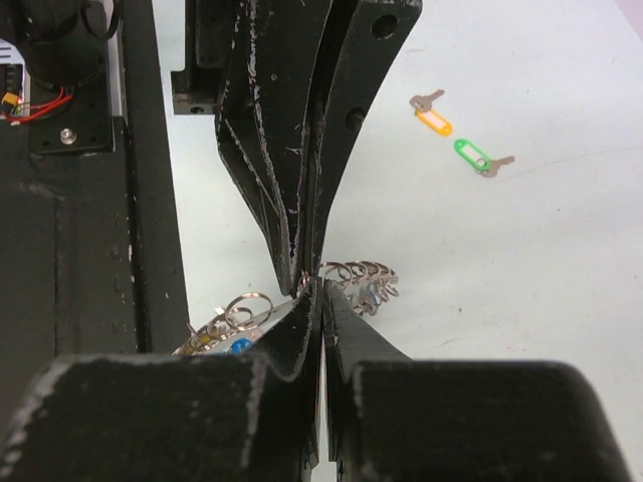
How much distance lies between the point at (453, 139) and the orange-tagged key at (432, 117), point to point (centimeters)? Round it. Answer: 4
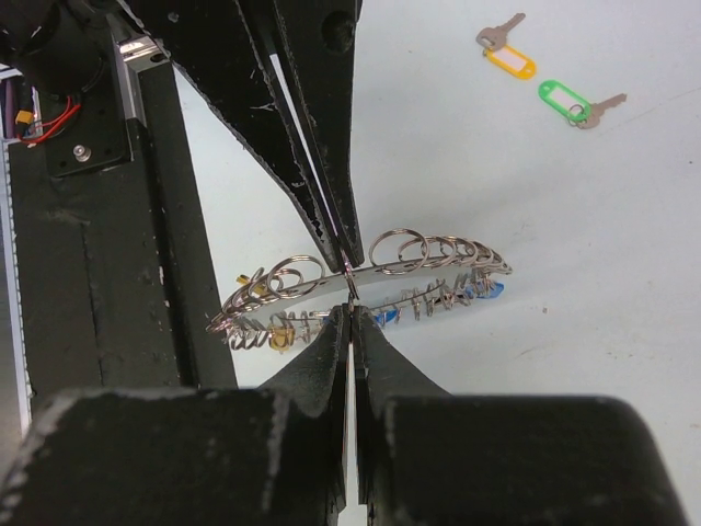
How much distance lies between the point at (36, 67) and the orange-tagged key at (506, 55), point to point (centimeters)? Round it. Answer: 40
